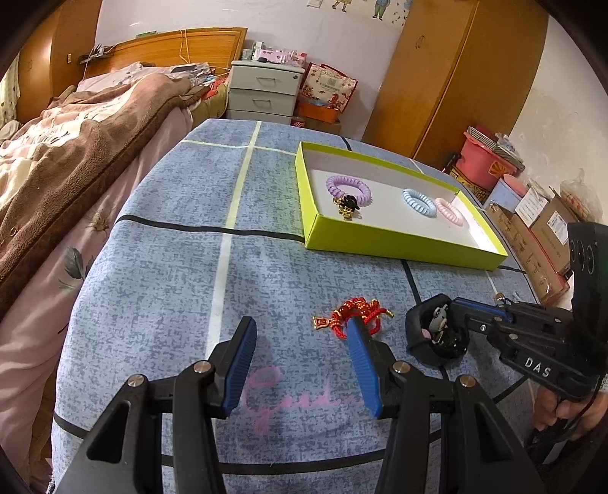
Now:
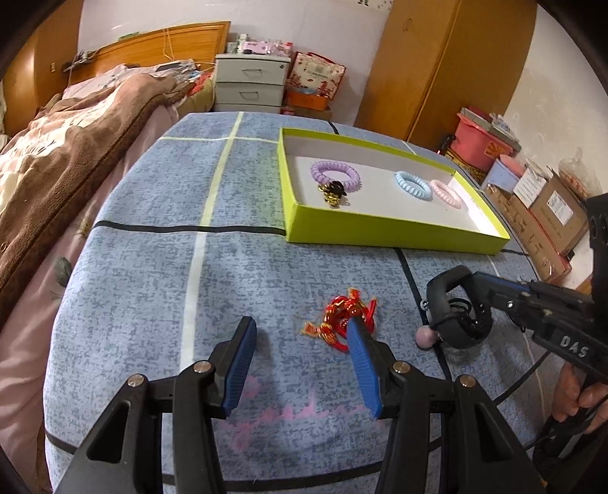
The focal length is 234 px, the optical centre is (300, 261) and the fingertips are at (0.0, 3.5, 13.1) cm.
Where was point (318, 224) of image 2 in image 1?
[334, 234]
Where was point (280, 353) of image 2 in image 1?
[299, 346]
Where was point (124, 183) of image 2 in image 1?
[149, 181]
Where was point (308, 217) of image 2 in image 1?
[326, 227]
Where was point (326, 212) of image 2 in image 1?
[342, 224]
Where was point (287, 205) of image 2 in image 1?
[307, 215]
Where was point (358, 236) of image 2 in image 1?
[369, 247]
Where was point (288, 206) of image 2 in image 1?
[309, 215]
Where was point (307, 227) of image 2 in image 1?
[325, 235]
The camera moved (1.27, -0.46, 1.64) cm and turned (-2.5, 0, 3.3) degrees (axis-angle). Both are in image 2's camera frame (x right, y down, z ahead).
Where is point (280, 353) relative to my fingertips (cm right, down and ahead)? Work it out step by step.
In image 1: (299, 346)
Lens distortion: small
With the camera's turn undone = (299, 346) rotated by (2.5, 0, -3.3) degrees = (304, 335)
Shift in x = 304 - 280 = 24 px
Pixels from centre = 304 - 300 = 4 px
Depth = (focal length · move right - pixels from centre · move ahead) / shift = (234 · 1.27 - 4 · 1.64) / 24 = (297.18 - 6.56) / 24 = 290.62 / 24 = 12.1 cm
Right of the camera ≈ -1.1 cm
Down from the camera ≈ 5.1 cm
Offset = (right, down, depth) - fingertips = (-1.1, 5.1, 12.1) - (0.0, 3.5, 13.1) = (-1.1, 1.6, -1.0) cm
If I closed now, would that point be between the fingertips? maybe
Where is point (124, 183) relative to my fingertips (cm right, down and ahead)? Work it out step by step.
In image 1: (149, 181)
Lens distortion: too large to triangulate
Depth ≈ 17.1 cm
Right of the camera ≈ -17.1 cm
Down from the camera ≈ -7.6 cm
Offset = (right, down, depth) - fingertips = (-17.1, -7.6, 17.1) - (0.0, 3.5, 13.1) = (-17.1, -11.1, 4.0) cm
If I closed now, would that point be between the fingertips? no
